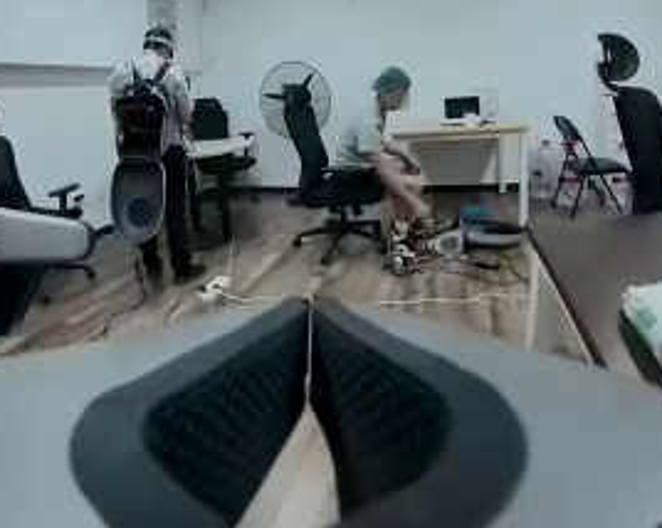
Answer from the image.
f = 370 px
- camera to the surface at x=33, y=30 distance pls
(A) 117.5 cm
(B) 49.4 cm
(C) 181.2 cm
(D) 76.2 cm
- C
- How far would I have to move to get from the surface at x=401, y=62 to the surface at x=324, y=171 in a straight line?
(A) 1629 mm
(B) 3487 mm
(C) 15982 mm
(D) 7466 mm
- A
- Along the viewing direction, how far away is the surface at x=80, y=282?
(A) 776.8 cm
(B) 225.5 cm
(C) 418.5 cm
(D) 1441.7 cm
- B
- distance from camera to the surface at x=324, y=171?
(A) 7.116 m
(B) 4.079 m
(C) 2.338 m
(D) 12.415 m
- C
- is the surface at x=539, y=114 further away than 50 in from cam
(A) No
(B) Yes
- B
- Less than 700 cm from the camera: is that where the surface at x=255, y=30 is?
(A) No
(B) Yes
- B
